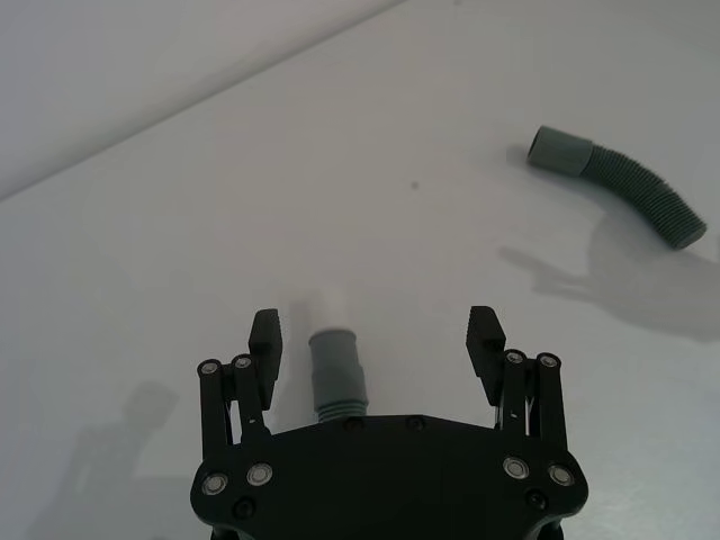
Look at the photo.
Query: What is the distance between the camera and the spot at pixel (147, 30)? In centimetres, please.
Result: Roughly 33.8cm.
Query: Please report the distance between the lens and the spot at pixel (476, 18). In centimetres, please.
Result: Roughly 49.8cm.
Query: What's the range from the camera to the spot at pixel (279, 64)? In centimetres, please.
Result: Roughly 41.5cm.
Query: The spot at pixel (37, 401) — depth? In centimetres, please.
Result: Roughly 24.6cm.
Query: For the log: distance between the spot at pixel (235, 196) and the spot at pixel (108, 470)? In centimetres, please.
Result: Roughly 19.2cm.
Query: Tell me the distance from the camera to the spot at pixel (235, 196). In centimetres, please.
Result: Roughly 32.7cm.
